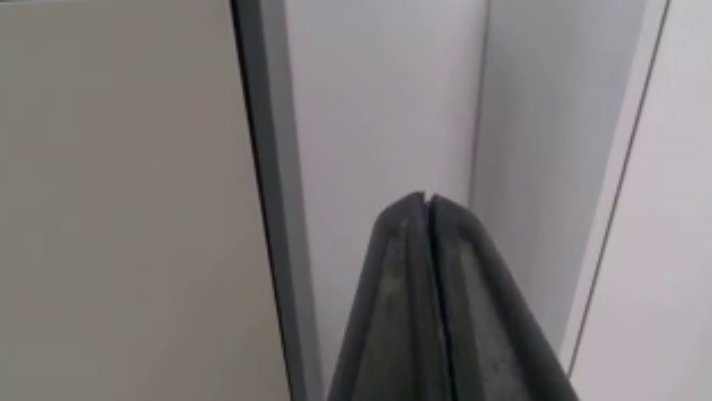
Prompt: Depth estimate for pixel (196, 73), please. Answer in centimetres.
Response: The depth is 33.2 cm.

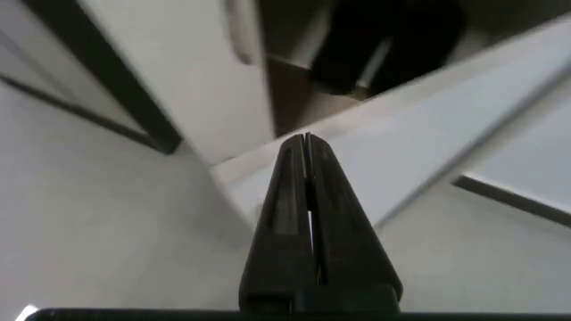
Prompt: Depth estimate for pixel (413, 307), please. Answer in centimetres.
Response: The depth is 75.5 cm.

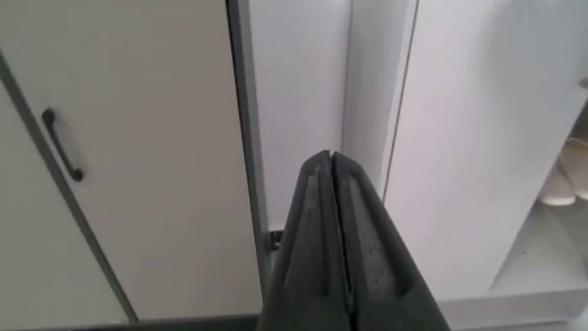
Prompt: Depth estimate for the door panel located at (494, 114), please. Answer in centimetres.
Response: The depth is 52.2 cm.

